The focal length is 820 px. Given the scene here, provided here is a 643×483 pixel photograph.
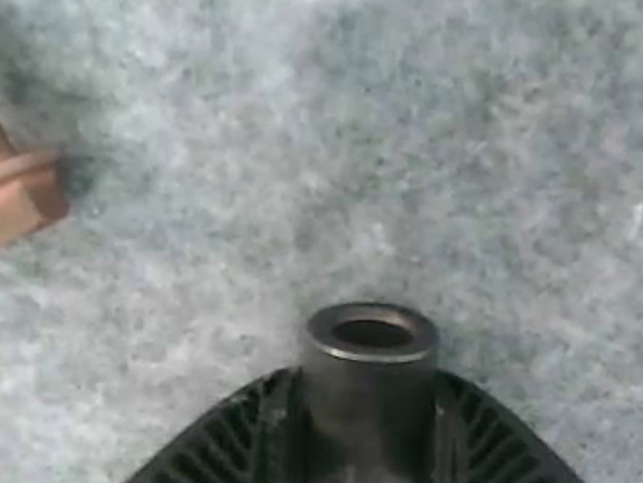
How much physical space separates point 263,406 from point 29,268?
0.124 ft

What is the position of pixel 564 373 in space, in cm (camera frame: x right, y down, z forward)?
(3.5, 1.9, 11.6)

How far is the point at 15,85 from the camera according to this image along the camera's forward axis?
0.359ft

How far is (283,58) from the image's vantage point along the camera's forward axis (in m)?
0.105

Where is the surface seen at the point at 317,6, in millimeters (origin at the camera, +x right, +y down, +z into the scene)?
(0, -29, 103)

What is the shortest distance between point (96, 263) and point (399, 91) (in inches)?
1.88

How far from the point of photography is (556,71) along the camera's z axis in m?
0.103

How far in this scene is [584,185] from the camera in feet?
0.352

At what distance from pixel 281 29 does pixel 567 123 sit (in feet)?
0.127

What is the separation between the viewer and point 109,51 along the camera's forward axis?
0.351 ft

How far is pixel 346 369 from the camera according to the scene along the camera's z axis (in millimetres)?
101

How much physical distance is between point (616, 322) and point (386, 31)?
0.051 metres

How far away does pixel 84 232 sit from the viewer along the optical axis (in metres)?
0.115

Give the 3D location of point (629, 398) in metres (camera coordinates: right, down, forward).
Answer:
(0.045, 0.023, 0.116)

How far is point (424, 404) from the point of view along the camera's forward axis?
10.7 centimetres

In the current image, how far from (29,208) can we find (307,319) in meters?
0.039

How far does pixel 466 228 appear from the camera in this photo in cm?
11.0
